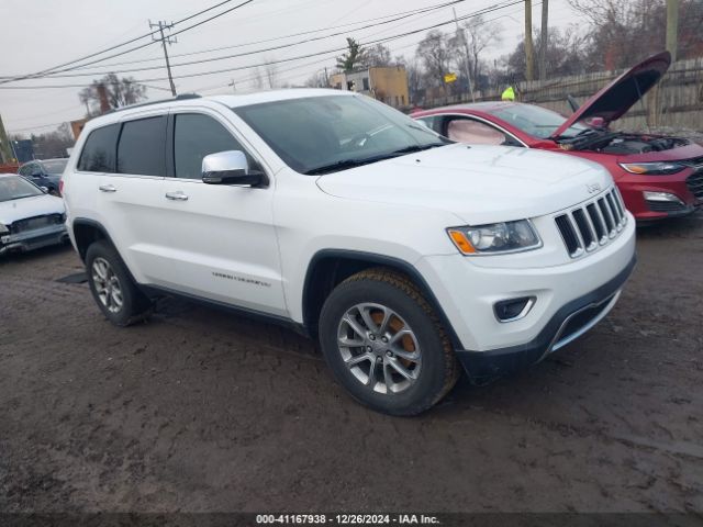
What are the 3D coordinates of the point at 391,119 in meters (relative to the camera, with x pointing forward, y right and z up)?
(4.45, 0.32, 1.14)

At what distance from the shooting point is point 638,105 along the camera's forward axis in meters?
16.2

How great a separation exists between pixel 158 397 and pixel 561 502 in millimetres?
2691

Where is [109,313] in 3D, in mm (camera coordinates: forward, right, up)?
(5469, -2357, -486)

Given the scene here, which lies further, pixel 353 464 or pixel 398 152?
pixel 398 152

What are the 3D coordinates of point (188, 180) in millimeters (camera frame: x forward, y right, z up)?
(4016, -1166, 593)

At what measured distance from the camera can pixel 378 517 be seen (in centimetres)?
255

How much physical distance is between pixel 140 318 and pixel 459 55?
56.1 metres

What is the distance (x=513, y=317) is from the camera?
2.76 m

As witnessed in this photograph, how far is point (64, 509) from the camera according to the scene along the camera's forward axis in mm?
2875

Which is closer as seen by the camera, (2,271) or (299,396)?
(299,396)

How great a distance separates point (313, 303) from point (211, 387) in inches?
42.4

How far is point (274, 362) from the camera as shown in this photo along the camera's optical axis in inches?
167

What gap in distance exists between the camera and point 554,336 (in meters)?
2.80

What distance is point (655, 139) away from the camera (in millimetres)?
6645

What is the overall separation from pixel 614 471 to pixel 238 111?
3.08 meters

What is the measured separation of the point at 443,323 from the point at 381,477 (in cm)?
83

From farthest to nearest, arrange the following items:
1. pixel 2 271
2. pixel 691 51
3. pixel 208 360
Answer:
pixel 691 51
pixel 2 271
pixel 208 360

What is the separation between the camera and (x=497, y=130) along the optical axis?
6758mm

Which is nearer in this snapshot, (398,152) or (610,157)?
(398,152)

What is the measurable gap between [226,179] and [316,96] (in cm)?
132

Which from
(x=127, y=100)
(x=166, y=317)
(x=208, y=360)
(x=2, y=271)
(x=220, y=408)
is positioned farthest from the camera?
(x=127, y=100)

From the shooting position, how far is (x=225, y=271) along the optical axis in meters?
3.84
